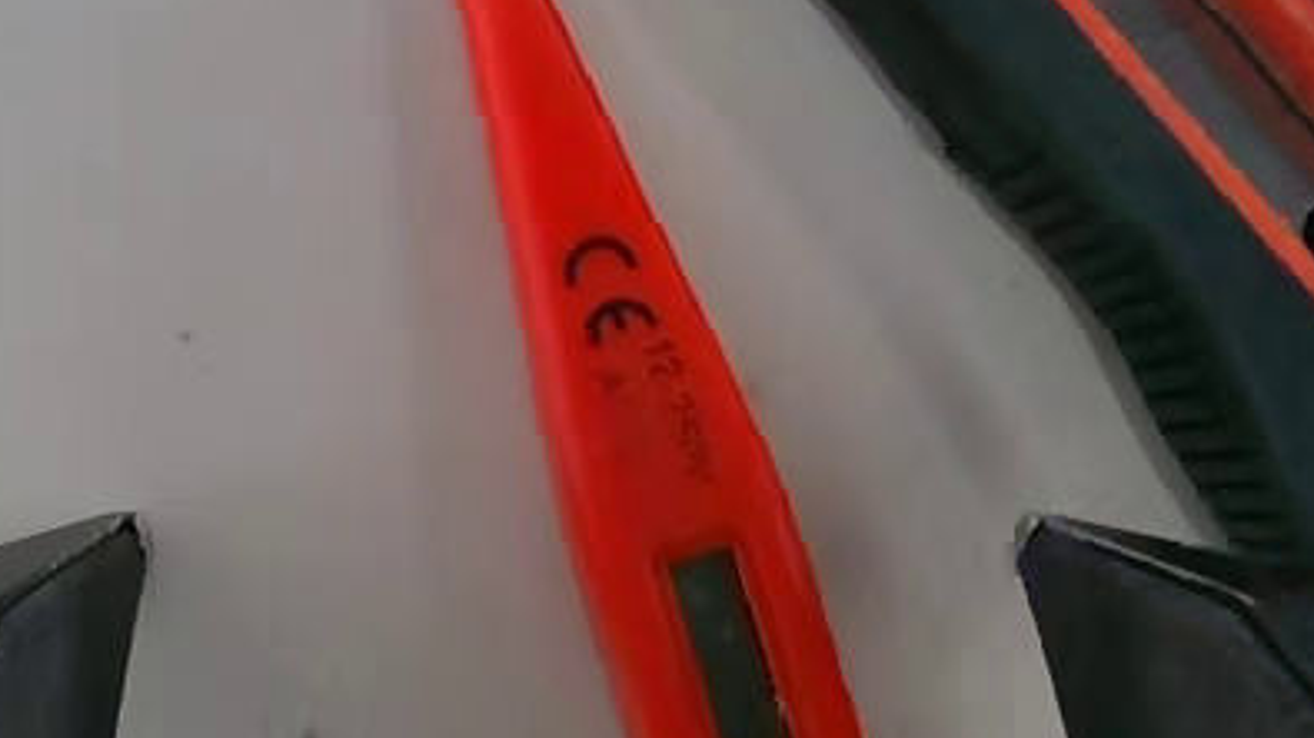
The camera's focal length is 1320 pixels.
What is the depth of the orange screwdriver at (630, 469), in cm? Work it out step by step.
Actual size ≈ 1.5 cm
Edges: (557, 493), (757, 430)
Size in the image = √((757 − 557)² + (493 − 430)²) = 210 px
Distance = focal length × actual size ÷ size in the image = 1320 × 1.5 ÷ 210 = 9.4 cm
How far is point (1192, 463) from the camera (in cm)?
10.3
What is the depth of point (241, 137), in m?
0.103
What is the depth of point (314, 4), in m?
0.104
